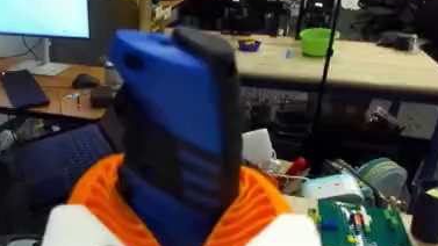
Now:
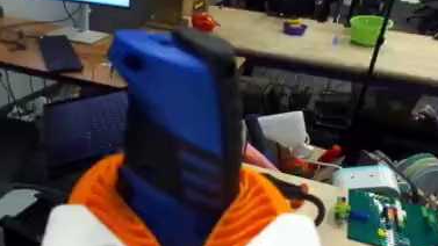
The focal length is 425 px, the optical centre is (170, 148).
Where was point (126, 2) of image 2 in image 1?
[85, 33]
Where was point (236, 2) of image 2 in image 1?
[190, 23]
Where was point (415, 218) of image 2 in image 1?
[379, 221]
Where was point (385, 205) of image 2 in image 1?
[351, 212]
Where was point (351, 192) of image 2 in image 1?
[320, 202]
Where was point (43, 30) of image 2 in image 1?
[4, 66]
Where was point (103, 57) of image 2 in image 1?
[69, 89]
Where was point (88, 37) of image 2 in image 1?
[51, 70]
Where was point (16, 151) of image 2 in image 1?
out of view
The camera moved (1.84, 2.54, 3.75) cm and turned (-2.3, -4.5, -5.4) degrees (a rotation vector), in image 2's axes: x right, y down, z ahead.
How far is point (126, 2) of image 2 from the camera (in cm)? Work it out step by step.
Match in image 1: (85, 33)
Lens distortion: small
Without the rotation = (85, 33) rotated by (2.3, 4.5, 5.4) degrees = (130, 10)
Disparity in y = 10 - 2 = 8 px, too small to triangulate
Depth by eye: about 185.1 cm
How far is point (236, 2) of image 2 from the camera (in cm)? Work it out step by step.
Match in image 1: (190, 23)
Lens distortion: small
Without the rotation = (190, 23) rotated by (2.3, 4.5, 5.4) degrees = (237, 7)
Disparity in y = 7 - 2 = 5 px, too small to triangulate
Depth by eye: about 453.4 cm
